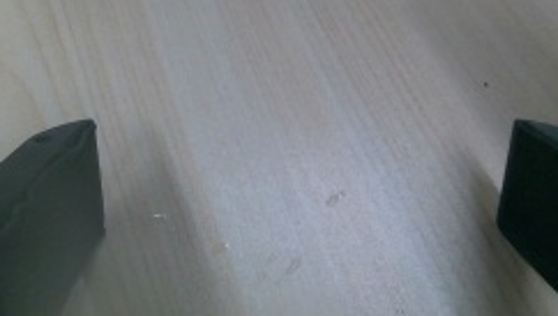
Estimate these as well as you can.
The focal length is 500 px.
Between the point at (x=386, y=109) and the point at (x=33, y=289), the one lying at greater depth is the point at (x=386, y=109).
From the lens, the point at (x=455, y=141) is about 0.113 meters away.
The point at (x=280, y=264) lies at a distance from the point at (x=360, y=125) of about 0.036 meters.
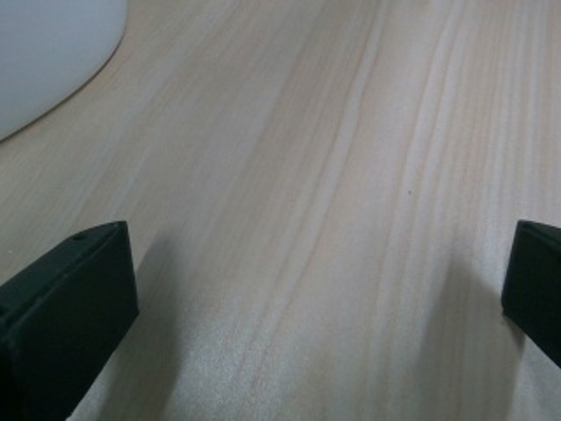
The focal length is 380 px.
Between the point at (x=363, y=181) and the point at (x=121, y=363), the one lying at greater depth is the point at (x=363, y=181).
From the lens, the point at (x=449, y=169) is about 0.117 meters away.
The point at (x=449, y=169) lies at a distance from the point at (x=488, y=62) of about 0.053 meters.
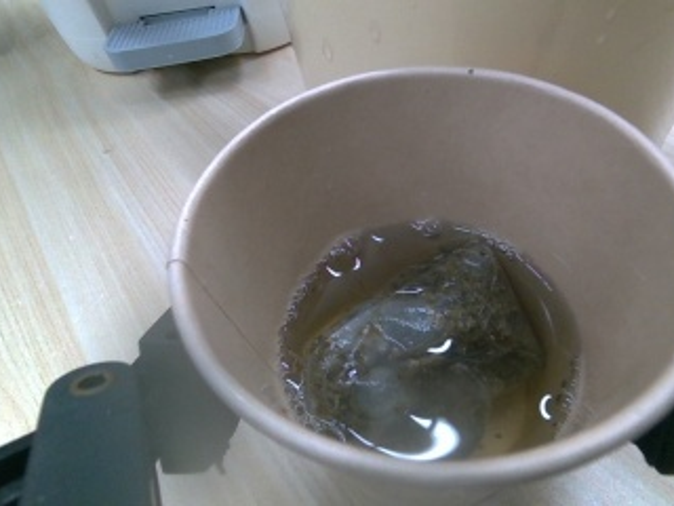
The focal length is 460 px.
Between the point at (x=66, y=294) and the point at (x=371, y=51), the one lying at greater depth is the point at (x=66, y=294).
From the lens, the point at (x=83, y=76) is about 0.286 meters away.
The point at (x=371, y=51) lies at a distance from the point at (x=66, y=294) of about 0.139 meters.
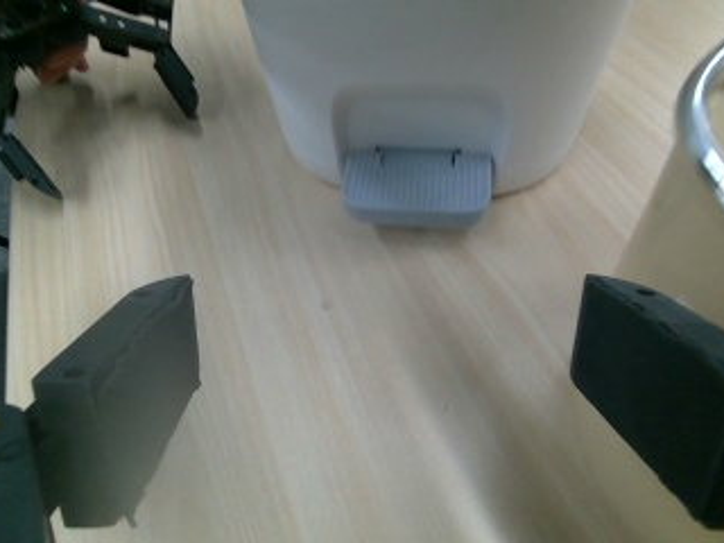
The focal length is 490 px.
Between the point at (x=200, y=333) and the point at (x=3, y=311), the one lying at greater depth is the point at (x=3, y=311).
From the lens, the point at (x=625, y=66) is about 0.307 meters away.
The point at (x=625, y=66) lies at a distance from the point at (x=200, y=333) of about 0.295 meters.
